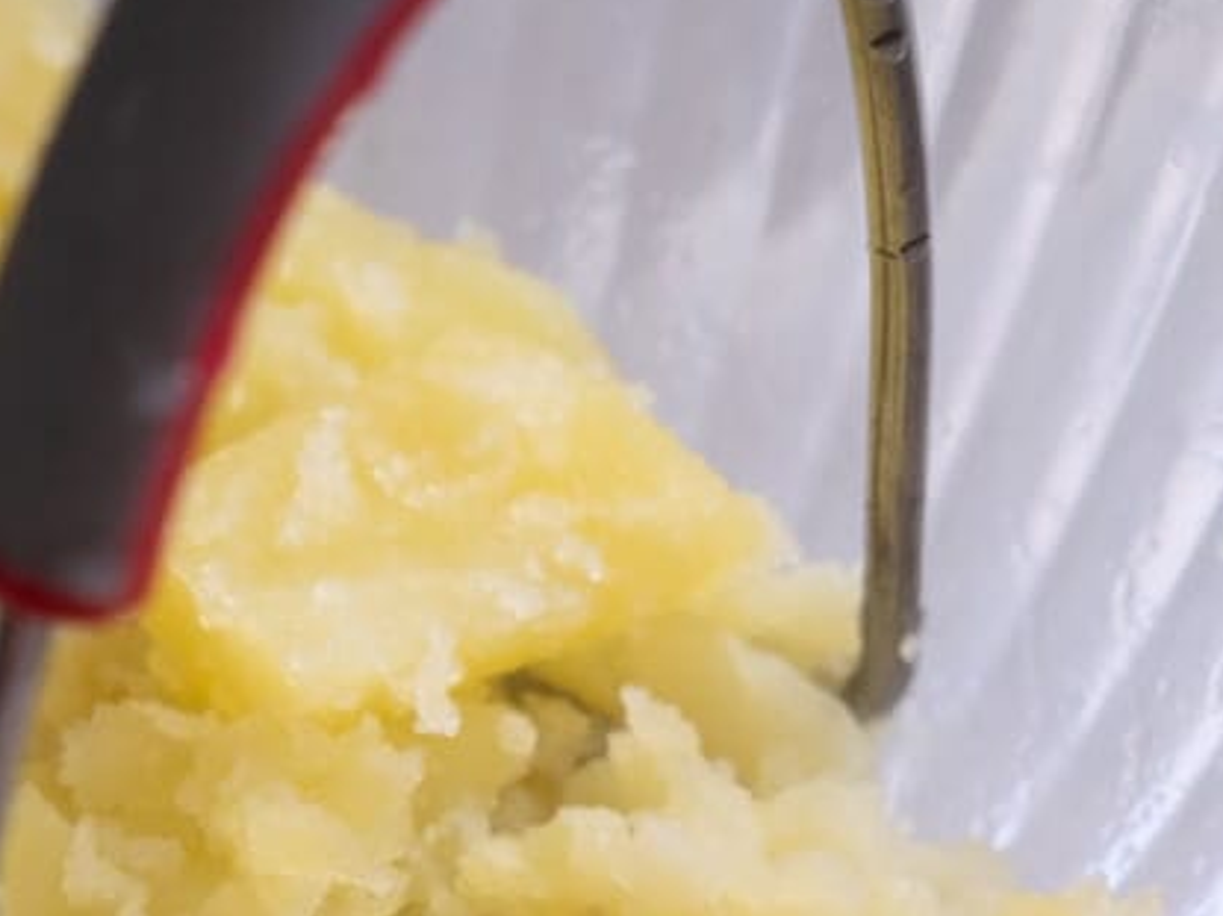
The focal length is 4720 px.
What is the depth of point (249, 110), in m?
0.230
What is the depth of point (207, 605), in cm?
32.1
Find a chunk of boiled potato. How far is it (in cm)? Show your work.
Position in the image: (431, 534)
Edges: (148, 605), (708, 469)
Size in the image = √((708 − 148)² + (605 − 469)²) = 576 px
True size ≈ 4.0 cm
Distance = focal length × true size ÷ size in the image = 4720 × 4.0 ÷ 576 = 32.8 cm
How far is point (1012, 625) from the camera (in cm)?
36.4
